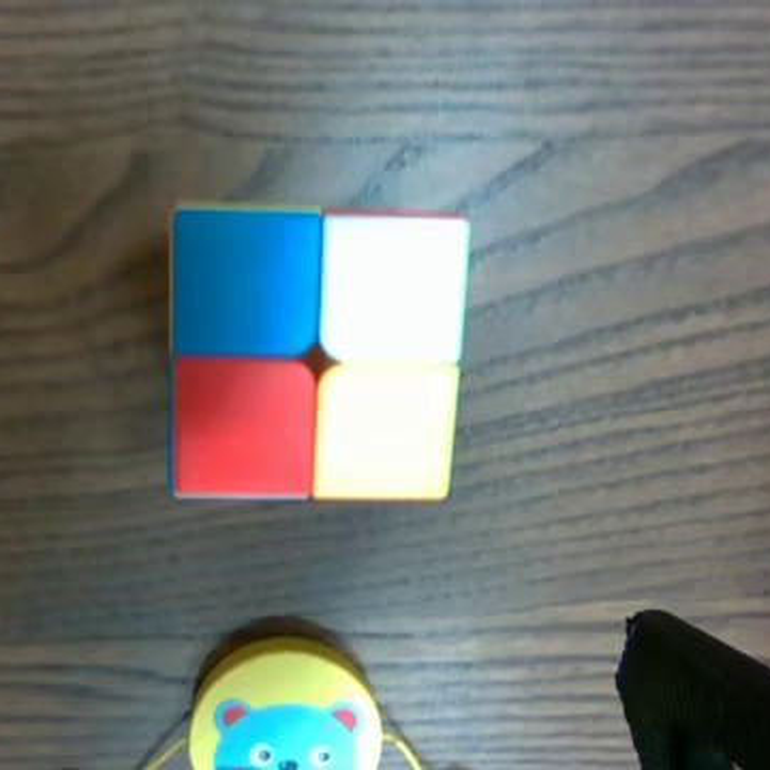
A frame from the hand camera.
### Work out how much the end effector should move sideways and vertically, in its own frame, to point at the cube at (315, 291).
Right 0.6 cm, up 3.6 cm

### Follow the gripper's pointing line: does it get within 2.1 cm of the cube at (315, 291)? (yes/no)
No

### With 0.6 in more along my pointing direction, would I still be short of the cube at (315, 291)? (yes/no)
Yes

